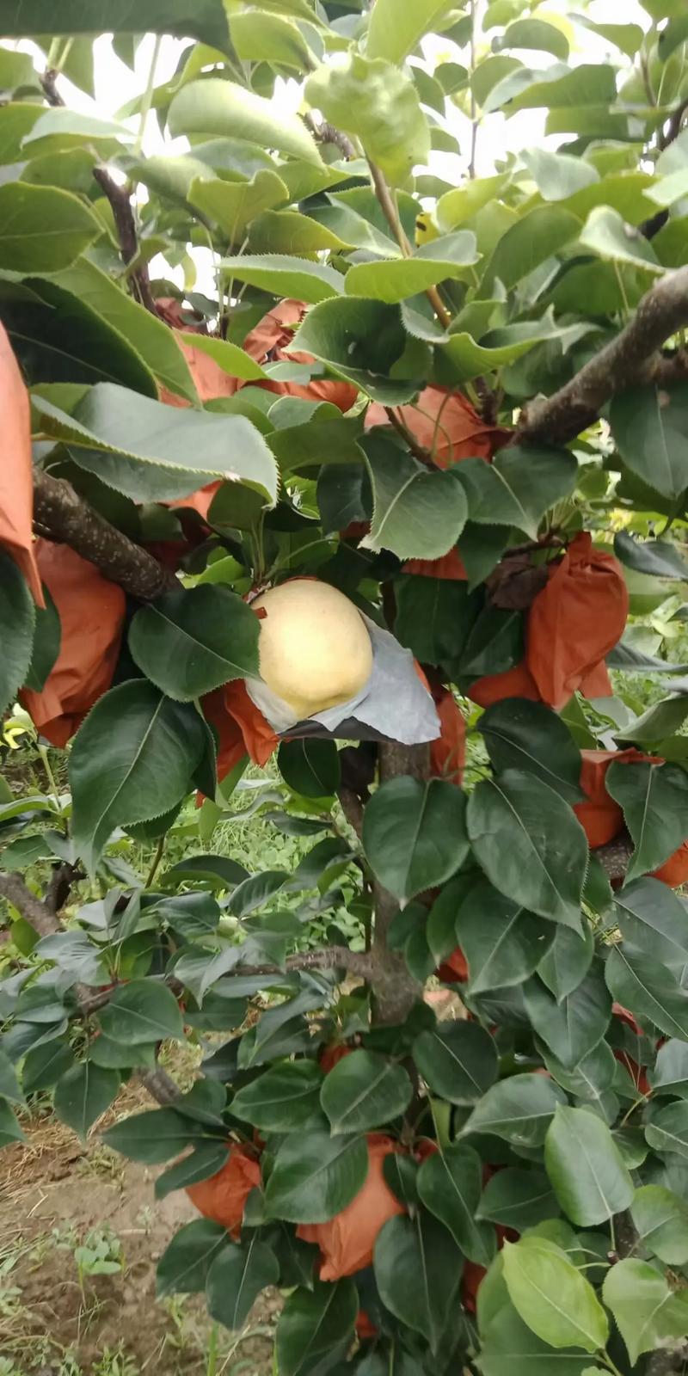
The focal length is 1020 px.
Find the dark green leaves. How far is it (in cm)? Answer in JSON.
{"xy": [130, 763], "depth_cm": 60.9}
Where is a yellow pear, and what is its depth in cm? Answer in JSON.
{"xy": [313, 646], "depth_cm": 63.7}
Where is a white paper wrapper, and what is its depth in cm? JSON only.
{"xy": [369, 708], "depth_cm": 65.3}
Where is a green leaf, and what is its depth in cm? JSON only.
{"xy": [160, 445], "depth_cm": 46.5}
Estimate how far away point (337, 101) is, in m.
0.52
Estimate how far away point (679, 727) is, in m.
0.88
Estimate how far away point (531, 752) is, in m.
0.79
